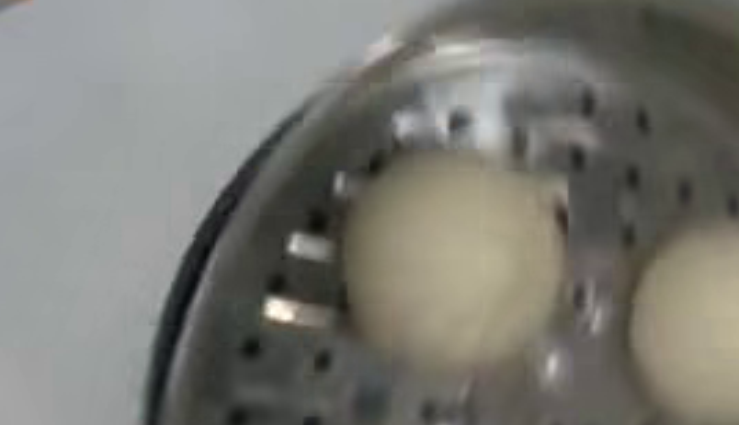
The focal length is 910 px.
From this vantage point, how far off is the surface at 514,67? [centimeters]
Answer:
33.9 centimeters.
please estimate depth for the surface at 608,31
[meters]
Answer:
0.316 meters.
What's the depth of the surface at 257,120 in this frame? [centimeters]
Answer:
47.0 centimeters.
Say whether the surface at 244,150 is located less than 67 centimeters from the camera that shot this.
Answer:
Yes.
